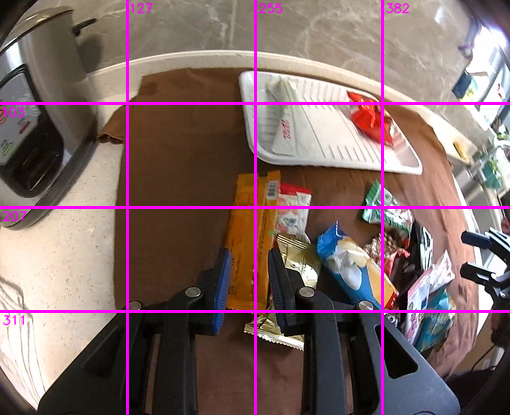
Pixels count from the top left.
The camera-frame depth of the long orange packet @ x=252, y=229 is 0.159 m.
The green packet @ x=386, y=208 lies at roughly 0.198 m from the camera.
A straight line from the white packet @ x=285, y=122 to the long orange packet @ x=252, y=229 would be 0.128 m long.
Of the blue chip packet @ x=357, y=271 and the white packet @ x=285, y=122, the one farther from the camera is the white packet.
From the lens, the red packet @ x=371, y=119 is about 0.249 m away.
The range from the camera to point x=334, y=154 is 0.234 m.
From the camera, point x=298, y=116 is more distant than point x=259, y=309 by 0.077 m.
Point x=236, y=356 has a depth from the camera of 0.121 m.
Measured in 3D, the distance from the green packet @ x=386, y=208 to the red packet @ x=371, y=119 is 0.150 m.
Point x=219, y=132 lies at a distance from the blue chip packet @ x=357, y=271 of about 0.202 m.
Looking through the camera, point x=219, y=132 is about 0.219 m away.
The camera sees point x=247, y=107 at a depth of 0.213 m.
